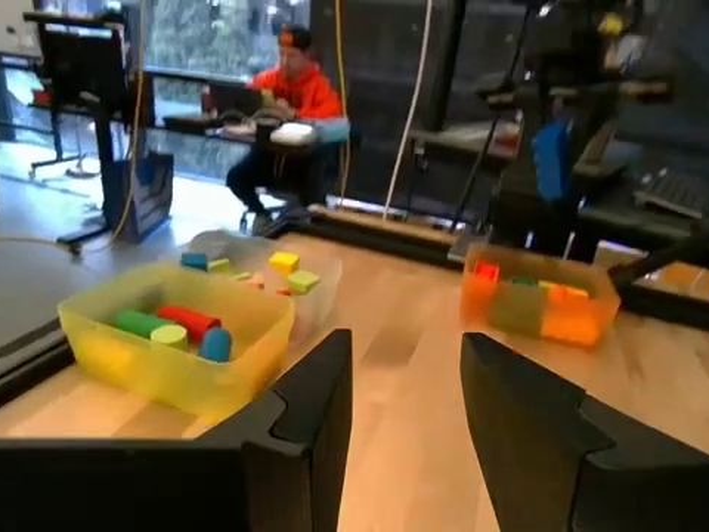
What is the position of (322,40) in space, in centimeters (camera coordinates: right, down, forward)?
(-22.5, -159.4, 338.7)

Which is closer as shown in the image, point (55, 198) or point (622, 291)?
point (622, 291)

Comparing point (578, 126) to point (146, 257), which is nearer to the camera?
point (578, 126)

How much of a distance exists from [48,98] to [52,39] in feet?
0.91

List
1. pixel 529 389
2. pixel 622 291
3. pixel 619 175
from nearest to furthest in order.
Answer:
pixel 529 389 < pixel 622 291 < pixel 619 175

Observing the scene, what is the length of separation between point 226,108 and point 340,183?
2.429 ft

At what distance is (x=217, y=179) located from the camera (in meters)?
3.64

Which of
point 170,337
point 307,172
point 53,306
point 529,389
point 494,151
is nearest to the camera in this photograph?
point 529,389

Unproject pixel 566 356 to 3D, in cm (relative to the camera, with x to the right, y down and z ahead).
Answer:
(24.8, 10.6, 55.8)

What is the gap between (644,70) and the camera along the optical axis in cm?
41.8

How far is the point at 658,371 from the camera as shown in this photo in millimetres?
550

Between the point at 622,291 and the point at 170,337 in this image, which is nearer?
the point at 170,337

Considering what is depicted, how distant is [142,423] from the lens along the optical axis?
0.39 m

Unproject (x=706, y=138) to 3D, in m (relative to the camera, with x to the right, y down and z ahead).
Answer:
(2.308, -0.838, 3.124)

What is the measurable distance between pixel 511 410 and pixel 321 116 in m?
2.80

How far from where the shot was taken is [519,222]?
0.72 meters

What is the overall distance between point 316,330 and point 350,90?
3.17 metres

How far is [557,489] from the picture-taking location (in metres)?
0.06

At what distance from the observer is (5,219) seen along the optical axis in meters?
3.01

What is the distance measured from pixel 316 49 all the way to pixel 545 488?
3709 millimetres

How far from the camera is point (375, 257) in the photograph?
77.7 cm

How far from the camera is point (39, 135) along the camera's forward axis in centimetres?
408.2

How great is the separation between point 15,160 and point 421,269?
4573mm
